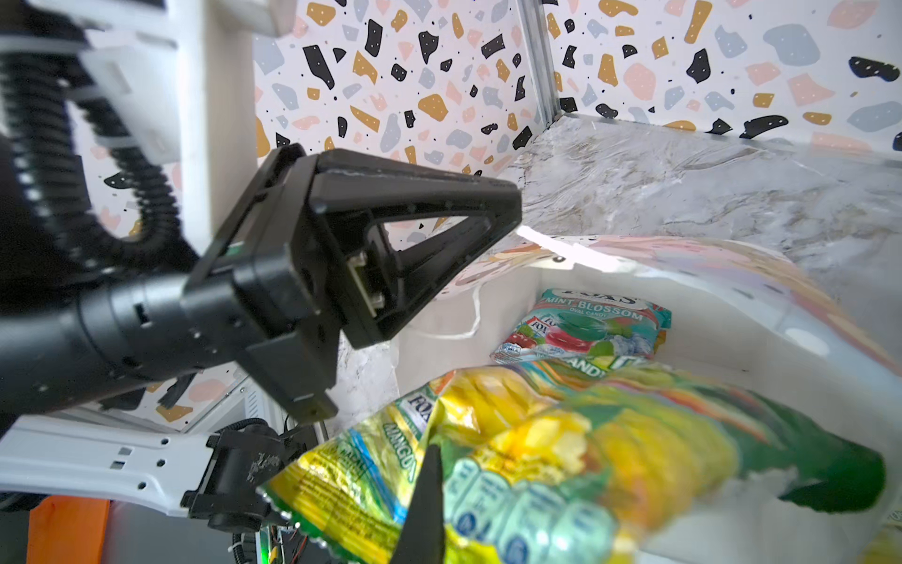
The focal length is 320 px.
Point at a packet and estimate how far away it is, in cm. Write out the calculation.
Location: (574, 322)
Edges: (517, 326), (670, 320)
Size in pixels = √((670 - 517)² + (326 - 320)²) = 153 px
Actual size ≈ 15.7 cm
Depth = focal length × actual size / size in pixels = 320 × 15.7 / 153 = 32.8 cm
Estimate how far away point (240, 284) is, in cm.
7.7
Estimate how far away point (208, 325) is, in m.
0.08
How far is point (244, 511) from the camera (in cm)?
30.5
